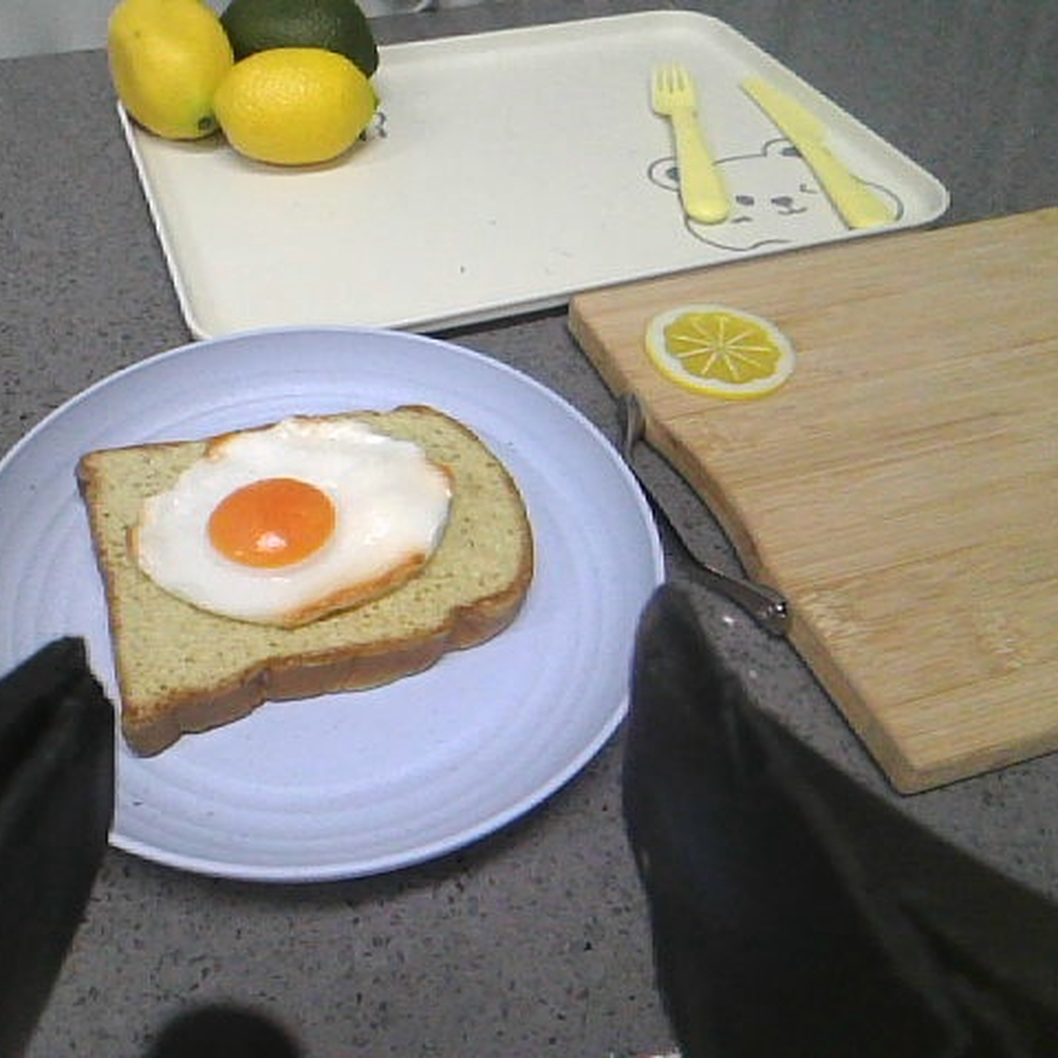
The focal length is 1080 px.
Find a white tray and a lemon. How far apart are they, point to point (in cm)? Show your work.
White tray: at (510, 192), depth ≈ 55.4 cm
Lemon: at (166, 45), depth ≈ 55.0 cm
Offset across the image ≈ 18.9 cm
Depth offset = 55.4 − 55.0 = 0.4 cm
Distance = √(offset across the image² + depth offset²) = √(18.9² + 0.4²) = 18.9 cm
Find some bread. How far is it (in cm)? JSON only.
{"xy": [197, 671], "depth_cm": 31.9}
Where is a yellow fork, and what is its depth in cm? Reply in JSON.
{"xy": [671, 87], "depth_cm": 62.6}
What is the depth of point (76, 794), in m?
0.099
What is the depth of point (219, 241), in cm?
52.2
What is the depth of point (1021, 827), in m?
0.309
